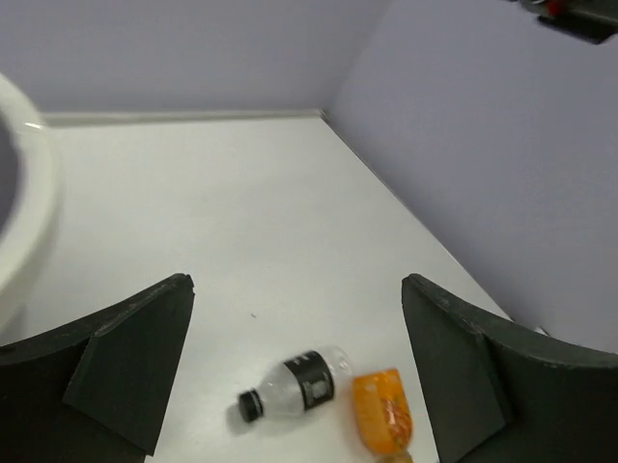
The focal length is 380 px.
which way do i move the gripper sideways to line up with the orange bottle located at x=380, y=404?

right

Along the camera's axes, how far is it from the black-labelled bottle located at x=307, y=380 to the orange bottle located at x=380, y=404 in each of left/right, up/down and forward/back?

3.4 inches right, 1.5 inches down, 1.0 inches forward

